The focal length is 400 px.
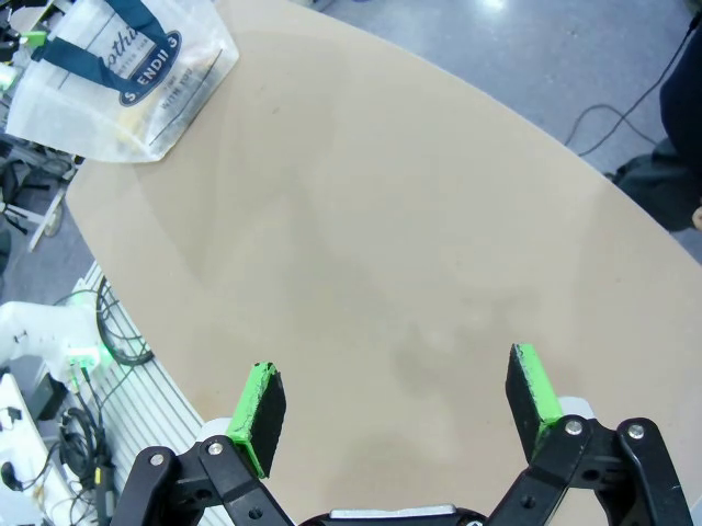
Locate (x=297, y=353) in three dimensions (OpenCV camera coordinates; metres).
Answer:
(-0.049, 0.081, 0.406)

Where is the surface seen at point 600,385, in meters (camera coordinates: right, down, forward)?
(0.226, 0.098, 0.295)

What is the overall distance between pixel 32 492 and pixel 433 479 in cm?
83.5

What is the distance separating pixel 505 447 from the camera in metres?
0.32

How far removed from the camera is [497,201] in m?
0.36

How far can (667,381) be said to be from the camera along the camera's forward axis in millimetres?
270

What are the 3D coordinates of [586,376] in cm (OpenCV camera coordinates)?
(21.3, 9.0, 30.2)

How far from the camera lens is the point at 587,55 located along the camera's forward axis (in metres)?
1.08

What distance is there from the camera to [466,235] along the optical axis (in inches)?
14.55

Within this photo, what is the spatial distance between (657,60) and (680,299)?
135.4cm

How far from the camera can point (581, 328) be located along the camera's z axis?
31.3 centimetres

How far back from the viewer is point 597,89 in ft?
3.46

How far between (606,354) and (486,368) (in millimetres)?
113

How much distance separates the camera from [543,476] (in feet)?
0.23

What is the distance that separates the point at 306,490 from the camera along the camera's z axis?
370 millimetres

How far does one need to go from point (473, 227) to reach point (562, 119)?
101.9cm
